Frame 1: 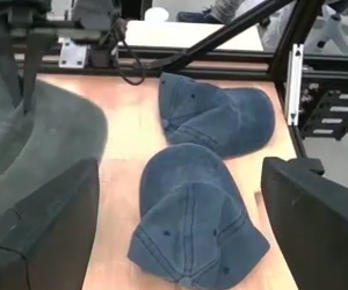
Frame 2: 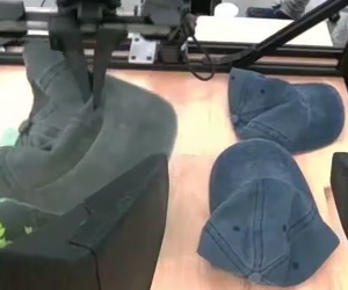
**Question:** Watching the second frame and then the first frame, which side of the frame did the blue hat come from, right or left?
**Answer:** right

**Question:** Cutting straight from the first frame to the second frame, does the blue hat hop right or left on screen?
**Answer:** right

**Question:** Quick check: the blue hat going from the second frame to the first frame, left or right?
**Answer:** left

